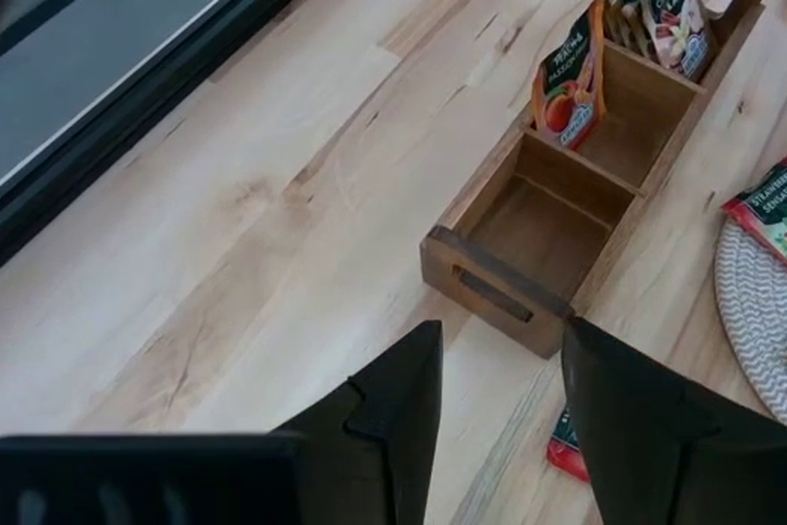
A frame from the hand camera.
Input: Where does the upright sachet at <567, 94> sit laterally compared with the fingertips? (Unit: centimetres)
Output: 4.5 right
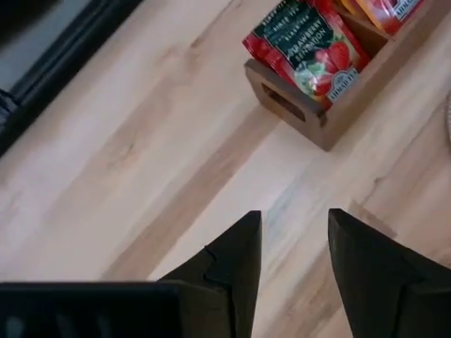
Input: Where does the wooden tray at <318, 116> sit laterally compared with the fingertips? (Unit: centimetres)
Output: 2.2 right
